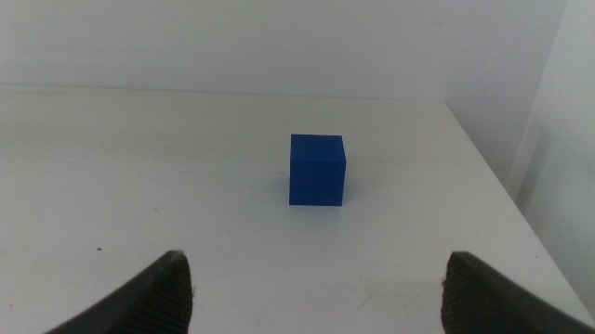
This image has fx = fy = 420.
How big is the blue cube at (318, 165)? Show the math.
Actual span: about 6.9 cm
Edges: (317, 205), (319, 135)
Apparent span = sqrt((319 - 317)^2 + (205 - 135)^2) = 70 px
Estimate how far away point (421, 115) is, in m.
0.597
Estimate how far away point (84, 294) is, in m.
0.303
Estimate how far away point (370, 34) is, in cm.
59.4
